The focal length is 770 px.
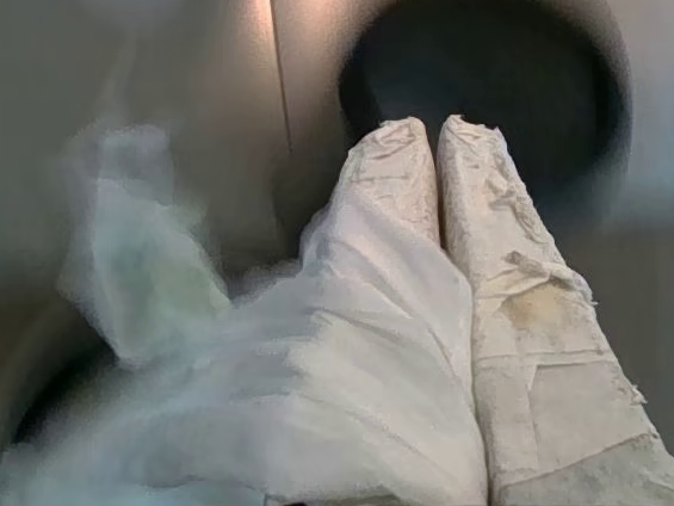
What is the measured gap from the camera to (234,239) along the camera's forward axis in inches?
30.71

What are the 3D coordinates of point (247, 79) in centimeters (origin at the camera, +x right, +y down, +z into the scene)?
(-9.7, -18.6, 81.7)

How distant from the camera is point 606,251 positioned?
0.855 metres

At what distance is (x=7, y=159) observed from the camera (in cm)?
75.9

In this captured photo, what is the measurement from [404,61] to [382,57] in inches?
0.59

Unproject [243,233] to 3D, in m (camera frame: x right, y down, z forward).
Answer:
(-0.095, -0.021, 0.784)

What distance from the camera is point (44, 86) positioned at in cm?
77.9

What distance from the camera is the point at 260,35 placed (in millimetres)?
830

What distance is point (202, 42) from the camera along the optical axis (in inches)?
32.18

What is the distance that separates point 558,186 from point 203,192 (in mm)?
394

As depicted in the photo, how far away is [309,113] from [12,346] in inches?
14.54

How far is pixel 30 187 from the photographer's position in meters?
0.757

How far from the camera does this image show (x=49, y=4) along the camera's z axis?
79.8cm

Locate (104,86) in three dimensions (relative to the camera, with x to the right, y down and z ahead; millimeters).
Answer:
(-240, -172, 790)

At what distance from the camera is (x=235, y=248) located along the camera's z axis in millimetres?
779
